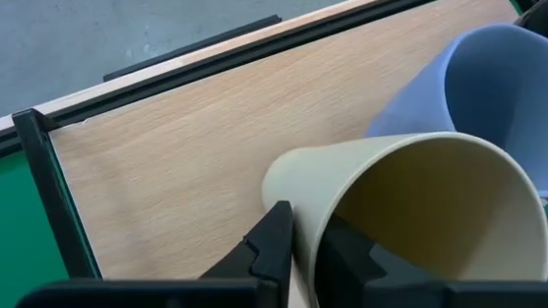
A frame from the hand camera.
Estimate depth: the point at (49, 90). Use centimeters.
122.7
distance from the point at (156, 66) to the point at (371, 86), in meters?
0.256
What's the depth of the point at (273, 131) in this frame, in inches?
9.1
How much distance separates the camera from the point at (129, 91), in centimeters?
35.8
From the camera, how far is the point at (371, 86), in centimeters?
25.2
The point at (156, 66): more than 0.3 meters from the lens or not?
yes
